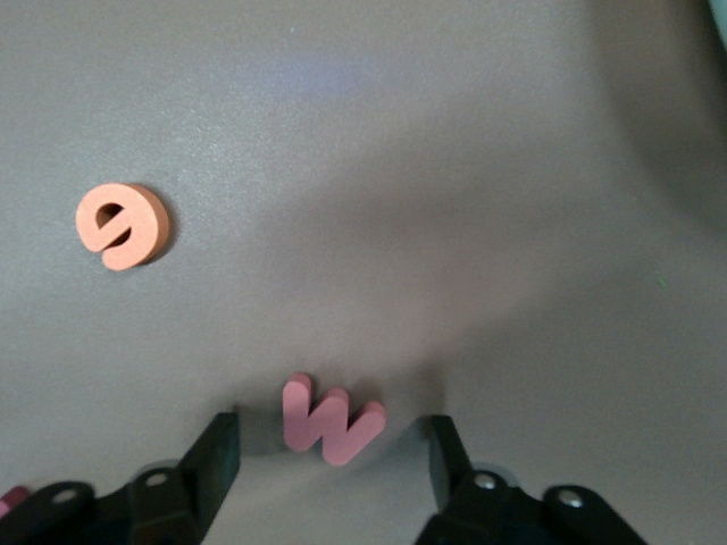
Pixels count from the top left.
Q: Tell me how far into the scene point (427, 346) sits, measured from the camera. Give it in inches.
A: 5.8
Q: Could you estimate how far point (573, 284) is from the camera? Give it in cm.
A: 14.3
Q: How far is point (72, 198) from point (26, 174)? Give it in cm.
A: 1.6
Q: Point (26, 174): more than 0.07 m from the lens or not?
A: Yes.
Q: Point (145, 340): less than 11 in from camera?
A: Yes.
